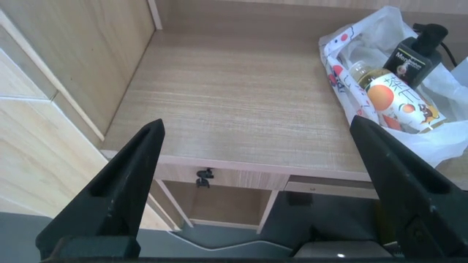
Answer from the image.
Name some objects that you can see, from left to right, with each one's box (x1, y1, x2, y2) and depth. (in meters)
- small black clamp: [196, 168, 214, 188]; 0.415 m
- white plastic bag: [319, 7, 468, 167]; 0.508 m
- bottle with orange label: [349, 61, 446, 133]; 0.374 m
- black cable: [412, 23, 458, 67]; 0.371 m

